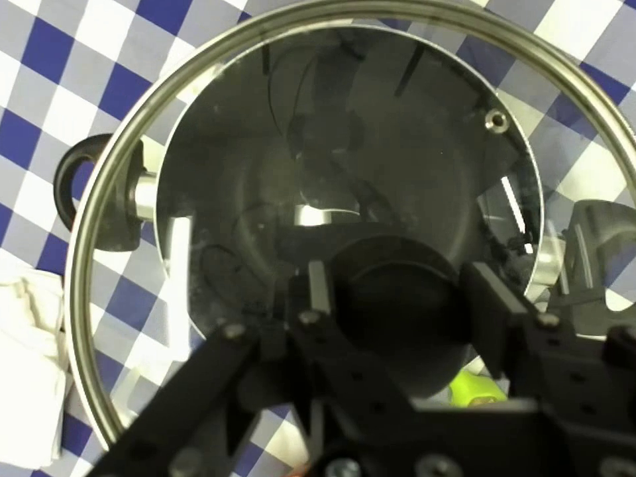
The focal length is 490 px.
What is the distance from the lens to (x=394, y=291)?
0.493 ft

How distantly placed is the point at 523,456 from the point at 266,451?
425 millimetres

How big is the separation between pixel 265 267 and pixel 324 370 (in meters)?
0.108

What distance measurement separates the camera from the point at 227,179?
202 millimetres

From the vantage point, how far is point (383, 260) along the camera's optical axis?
0.510 feet

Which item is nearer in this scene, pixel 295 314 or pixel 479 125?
pixel 295 314

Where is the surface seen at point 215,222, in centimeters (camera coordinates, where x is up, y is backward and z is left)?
(0.7, -20.3, 4.3)

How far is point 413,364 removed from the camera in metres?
0.151

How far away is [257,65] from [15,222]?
370 mm

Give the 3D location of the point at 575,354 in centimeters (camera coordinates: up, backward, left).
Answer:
(-2.6, -10.9, -5.7)

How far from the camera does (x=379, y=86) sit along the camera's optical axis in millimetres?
201

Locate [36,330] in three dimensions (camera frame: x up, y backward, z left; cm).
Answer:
(-8.4, -44.0, 25.9)

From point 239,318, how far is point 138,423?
0.374 ft

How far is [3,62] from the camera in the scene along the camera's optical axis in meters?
0.418

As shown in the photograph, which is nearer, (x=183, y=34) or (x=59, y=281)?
(x=183, y=34)

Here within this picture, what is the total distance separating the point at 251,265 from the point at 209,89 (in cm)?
7.4

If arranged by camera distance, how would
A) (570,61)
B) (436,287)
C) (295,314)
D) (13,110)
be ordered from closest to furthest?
(295,314) < (436,287) < (570,61) < (13,110)

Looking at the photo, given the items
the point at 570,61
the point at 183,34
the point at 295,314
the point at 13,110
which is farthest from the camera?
the point at 13,110

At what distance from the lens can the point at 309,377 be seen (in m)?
0.109

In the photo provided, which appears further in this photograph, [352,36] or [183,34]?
[183,34]

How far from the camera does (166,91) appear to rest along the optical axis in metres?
0.199

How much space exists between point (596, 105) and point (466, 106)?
0.051m

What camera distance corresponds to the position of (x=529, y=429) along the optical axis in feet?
0.304
